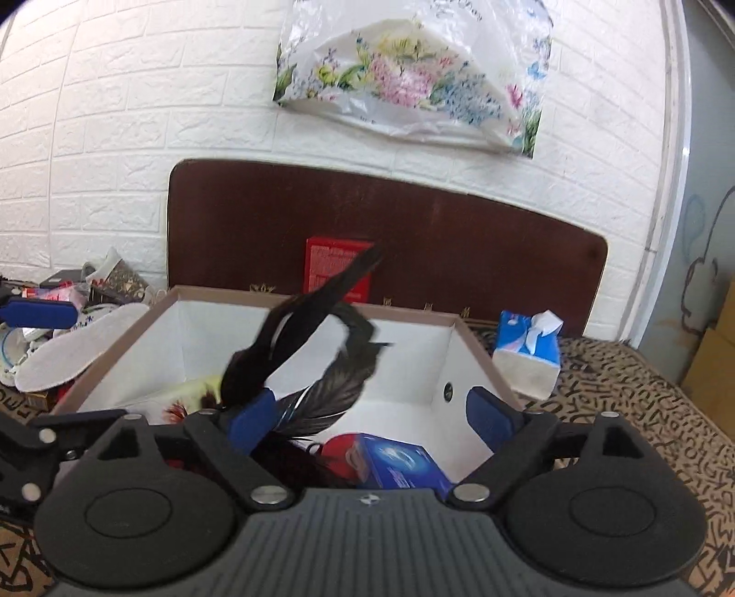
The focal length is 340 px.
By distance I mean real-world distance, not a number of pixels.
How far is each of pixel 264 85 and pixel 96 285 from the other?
14.51 inches

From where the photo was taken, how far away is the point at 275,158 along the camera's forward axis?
1.486 feet

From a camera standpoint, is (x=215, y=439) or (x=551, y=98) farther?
(x=551, y=98)

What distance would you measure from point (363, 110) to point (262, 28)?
0.712ft

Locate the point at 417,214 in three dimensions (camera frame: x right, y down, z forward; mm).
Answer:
(67, -150, 493)

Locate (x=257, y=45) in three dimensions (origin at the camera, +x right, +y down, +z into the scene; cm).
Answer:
(-17.0, -40.2, 37.4)

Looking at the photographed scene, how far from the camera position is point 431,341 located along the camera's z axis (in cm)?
32.9

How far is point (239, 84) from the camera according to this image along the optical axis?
0.397 m

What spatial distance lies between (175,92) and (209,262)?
28.6 centimetres

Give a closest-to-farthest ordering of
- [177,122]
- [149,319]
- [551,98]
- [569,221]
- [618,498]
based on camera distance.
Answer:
1. [618,498]
2. [149,319]
3. [177,122]
4. [551,98]
5. [569,221]

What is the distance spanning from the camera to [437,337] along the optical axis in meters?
0.328

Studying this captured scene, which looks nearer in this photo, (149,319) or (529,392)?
(149,319)

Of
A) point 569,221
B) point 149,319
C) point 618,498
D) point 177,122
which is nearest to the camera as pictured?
point 618,498

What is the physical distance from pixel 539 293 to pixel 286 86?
53.3cm

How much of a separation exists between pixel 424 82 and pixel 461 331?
35.2cm

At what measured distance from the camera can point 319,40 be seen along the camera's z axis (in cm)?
34.2

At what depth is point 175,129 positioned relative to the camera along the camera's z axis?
0.405 meters

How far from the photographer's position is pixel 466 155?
491 mm

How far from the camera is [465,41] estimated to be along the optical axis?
355 mm

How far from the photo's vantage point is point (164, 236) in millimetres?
469

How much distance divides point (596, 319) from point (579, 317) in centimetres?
10.6

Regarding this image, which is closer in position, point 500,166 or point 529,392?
point 529,392

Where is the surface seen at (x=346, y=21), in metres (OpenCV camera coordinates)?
(-0.034, -0.389, 0.332)
